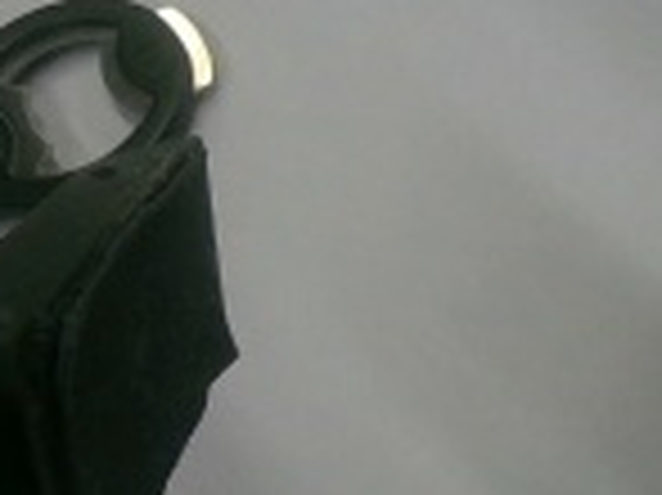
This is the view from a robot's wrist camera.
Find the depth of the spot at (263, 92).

18.3 centimeters

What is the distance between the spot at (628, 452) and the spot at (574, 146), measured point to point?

5.2 centimeters

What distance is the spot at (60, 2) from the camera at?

19.9 centimeters

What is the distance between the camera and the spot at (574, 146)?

15.9 centimeters

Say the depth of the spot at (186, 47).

19.1 centimeters

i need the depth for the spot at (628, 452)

13.6 centimeters

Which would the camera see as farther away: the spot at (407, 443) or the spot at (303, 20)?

the spot at (303, 20)

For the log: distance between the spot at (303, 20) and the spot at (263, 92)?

1.7 centimeters

